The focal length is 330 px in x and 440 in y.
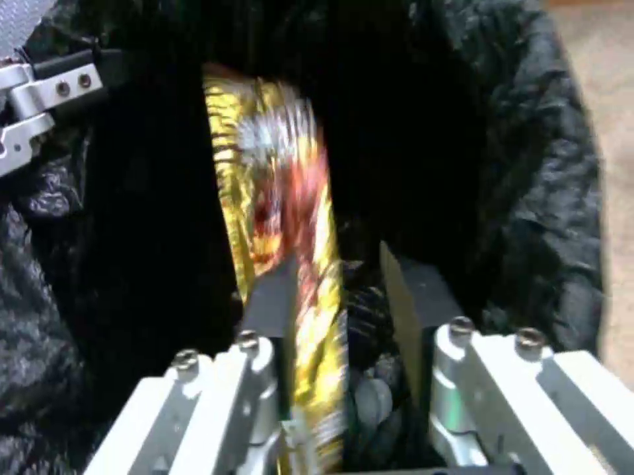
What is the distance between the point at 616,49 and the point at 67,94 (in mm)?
1091

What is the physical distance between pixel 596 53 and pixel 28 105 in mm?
1092

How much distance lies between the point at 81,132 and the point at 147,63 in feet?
0.171

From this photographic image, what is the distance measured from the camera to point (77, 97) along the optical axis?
0.175m

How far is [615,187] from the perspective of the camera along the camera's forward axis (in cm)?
52.9

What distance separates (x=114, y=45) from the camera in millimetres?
193

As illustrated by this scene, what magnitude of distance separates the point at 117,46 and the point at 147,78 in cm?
2.2

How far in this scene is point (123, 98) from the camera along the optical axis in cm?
20.7

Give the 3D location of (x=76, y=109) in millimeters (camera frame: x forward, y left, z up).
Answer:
(180, 133, 52)

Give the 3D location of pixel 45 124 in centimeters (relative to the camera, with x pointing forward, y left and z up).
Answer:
(16.7, 14.0, 4.2)

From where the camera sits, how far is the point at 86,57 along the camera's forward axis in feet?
0.592

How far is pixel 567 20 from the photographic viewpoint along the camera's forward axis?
0.967 meters

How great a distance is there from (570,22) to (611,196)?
0.658m

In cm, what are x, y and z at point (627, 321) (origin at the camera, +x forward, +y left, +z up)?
(39.8, -38.1, -8.1)

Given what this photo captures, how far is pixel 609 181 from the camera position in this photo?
545 mm

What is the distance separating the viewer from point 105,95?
0.189 metres

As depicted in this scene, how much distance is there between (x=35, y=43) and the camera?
16.5cm

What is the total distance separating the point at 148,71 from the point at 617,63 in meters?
0.985
